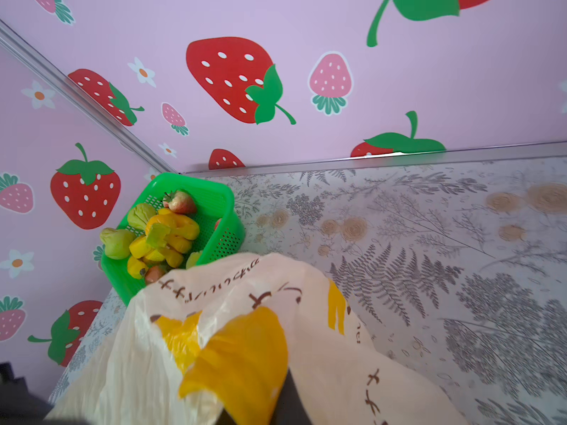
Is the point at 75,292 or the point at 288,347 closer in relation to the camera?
the point at 288,347

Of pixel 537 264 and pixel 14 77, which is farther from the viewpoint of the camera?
pixel 14 77

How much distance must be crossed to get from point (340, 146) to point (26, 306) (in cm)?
83.2

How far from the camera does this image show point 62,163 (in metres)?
0.59

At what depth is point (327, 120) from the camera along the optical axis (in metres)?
0.43

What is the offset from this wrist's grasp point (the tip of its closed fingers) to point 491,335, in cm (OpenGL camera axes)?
(21.7, -6.8, -16.7)

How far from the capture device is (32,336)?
558 millimetres

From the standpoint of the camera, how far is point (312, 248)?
1.333ft

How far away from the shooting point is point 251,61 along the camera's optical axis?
1.252 feet

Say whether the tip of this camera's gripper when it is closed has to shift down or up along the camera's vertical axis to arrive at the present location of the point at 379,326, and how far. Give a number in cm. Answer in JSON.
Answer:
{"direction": "down", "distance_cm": 8.3}

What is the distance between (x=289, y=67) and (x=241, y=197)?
0.29 m

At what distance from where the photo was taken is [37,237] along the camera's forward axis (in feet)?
1.82

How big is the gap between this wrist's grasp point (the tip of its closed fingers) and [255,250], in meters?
0.37

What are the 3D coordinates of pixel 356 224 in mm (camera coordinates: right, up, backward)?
(114, -17, -390)

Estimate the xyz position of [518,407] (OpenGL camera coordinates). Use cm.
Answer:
(20.5, -16.0, -23.2)

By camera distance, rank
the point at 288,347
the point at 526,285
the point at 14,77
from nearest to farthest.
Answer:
the point at 288,347 < the point at 526,285 < the point at 14,77

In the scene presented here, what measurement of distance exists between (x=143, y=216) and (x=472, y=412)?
0.64 meters

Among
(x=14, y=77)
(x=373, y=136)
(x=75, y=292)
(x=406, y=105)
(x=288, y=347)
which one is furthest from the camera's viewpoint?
(x=75, y=292)

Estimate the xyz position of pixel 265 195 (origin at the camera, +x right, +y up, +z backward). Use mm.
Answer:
(-41, 36, -526)

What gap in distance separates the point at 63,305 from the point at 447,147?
0.95 metres

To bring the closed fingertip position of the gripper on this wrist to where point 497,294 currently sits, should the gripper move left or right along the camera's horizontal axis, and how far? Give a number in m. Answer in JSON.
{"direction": "right", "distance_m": 0.235}

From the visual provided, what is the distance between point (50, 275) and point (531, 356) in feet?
2.99

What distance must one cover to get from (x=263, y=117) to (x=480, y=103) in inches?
13.11

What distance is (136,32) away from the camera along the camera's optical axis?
1.324 ft

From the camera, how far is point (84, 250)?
64.0 cm

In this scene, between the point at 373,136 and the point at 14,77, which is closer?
the point at 373,136

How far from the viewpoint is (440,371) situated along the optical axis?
0.27m
